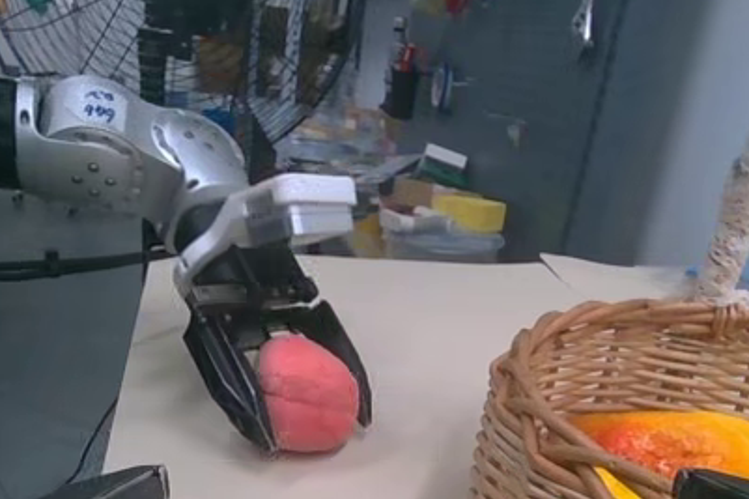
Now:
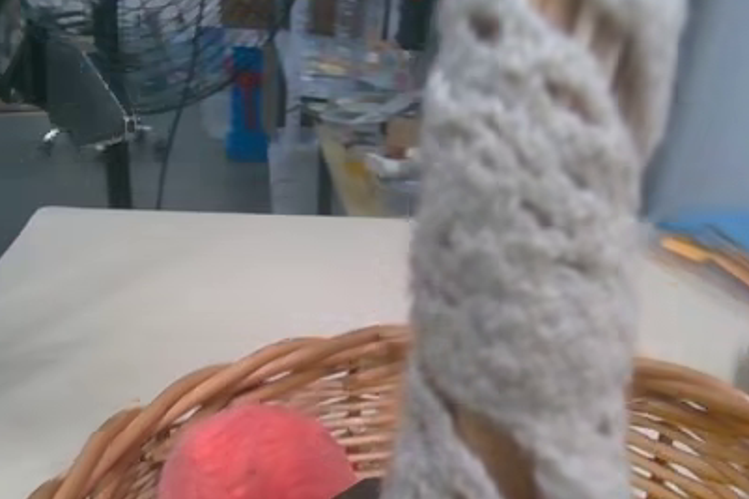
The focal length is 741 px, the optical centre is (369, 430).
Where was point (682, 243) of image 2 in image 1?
hidden
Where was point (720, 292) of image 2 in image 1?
out of view
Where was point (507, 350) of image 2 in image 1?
out of view
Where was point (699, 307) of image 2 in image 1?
hidden
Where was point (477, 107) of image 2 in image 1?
out of view
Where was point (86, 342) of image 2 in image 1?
hidden
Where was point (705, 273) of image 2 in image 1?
hidden
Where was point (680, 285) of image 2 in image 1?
hidden
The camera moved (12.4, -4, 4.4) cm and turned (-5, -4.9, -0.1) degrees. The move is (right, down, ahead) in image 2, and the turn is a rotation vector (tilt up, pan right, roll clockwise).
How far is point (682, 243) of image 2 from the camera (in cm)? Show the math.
Match in image 1: hidden, so can't triangulate
Depth by eye: about 63.3 cm
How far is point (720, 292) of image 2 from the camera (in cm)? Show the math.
Match in image 1: out of view, so can't triangulate
Depth by eye: about 58.0 cm
